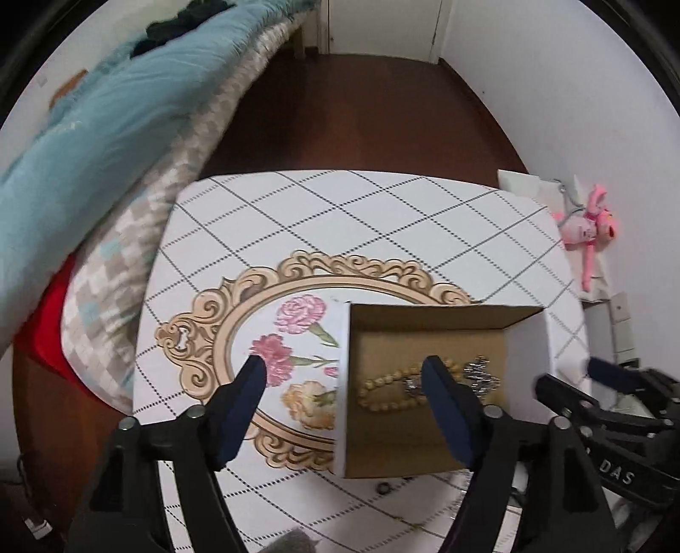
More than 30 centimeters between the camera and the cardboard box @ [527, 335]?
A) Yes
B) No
B)

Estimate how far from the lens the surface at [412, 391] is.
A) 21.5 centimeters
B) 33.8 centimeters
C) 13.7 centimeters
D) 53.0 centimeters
A)

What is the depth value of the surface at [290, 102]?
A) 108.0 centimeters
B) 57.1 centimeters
A)

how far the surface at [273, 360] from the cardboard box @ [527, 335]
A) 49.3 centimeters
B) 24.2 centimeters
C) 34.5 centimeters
B)

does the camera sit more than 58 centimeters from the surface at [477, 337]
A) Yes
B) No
B)

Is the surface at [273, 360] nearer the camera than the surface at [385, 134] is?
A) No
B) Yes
B)

